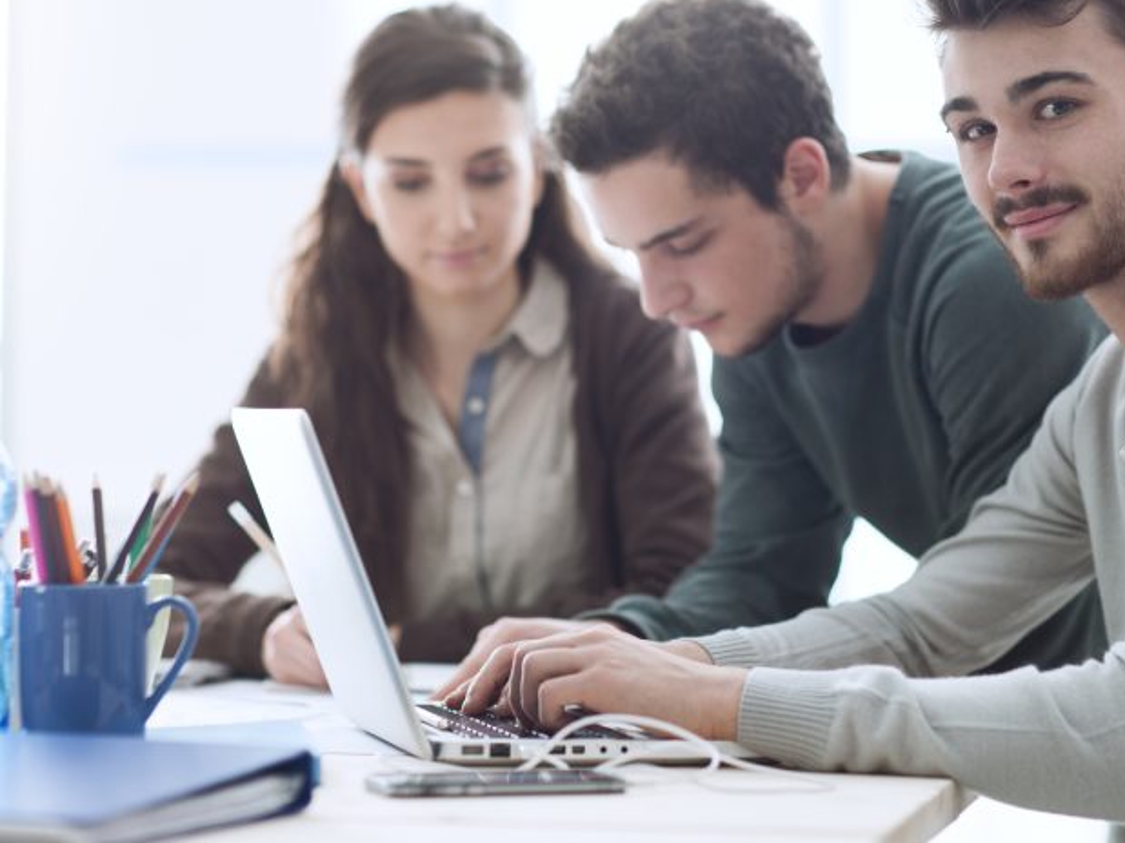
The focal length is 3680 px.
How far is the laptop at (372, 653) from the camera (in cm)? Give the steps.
Edges: (242, 406), (684, 764)
Actual size parallel to the image plane: about 37.4 cm
Size in the image = sqrt((684 - 242)^2 + (764 - 406)^2) = 569 px
Distance = focal length * actual size / size in the image = 3680 * 37.4 / 569 = 241.9 cm
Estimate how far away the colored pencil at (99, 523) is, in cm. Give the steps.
Edges: (96, 478), (102, 577)
Actual size parallel to the image plane: about 6.6 cm
Size in the image = sqrt((102 - 96)^2 + (577 - 478)^2) = 99 px
Distance = focal length * actual size / size in the image = 3680 * 6.6 / 99 = 245.3 cm
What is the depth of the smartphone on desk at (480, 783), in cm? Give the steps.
Edges: (364, 785), (623, 780)
Actual size parallel to the image plane: about 16.1 cm
Size in the image = sqrt((623 - 364)^2 + (785 - 780)^2) = 259 px
Distance = focal length * actual size / size in the image = 3680 * 16.1 / 259 = 228.8 cm
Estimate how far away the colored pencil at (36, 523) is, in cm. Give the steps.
Edges: (31, 476), (36, 583)
Actual size parallel to the image plane: about 6.9 cm
Size in the image = sqrt((36 - 31)^2 + (583 - 476)^2) = 107 px
Distance = focal length * actual size / size in the image = 3680 * 6.9 / 107 = 237.3 cm
